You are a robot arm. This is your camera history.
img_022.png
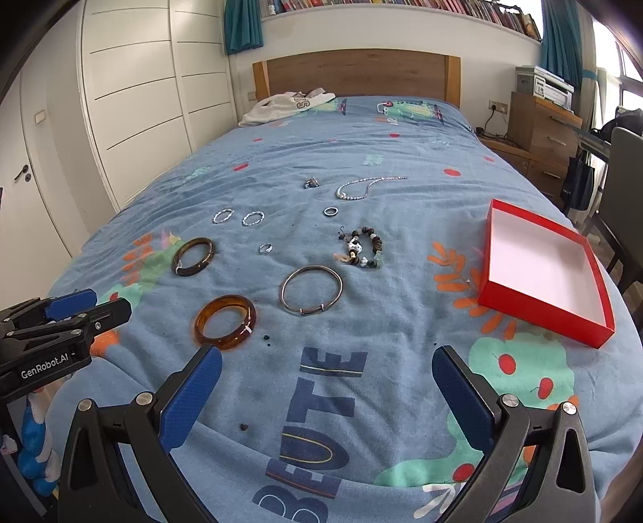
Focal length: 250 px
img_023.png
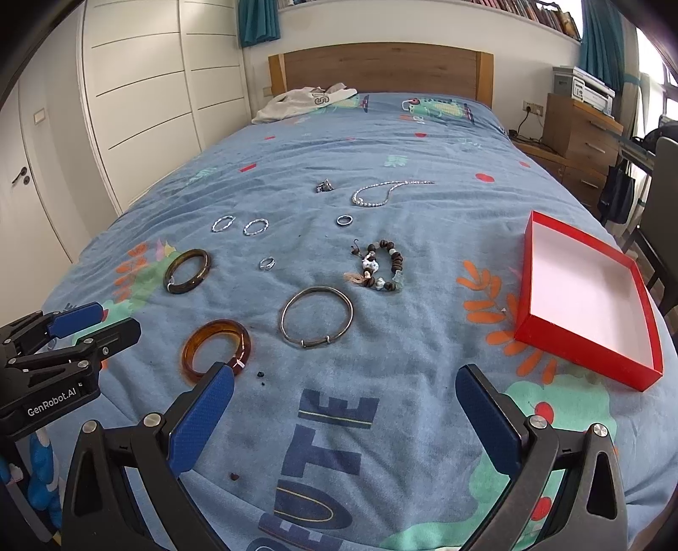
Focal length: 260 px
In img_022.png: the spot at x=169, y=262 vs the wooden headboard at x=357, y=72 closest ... spot at x=169, y=262
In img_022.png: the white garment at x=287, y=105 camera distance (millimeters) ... 1262
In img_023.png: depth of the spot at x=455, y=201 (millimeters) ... 384
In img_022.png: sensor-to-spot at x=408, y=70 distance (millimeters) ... 1236
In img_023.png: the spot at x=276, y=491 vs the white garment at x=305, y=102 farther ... white garment at x=305, y=102
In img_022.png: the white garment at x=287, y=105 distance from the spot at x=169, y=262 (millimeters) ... 1374
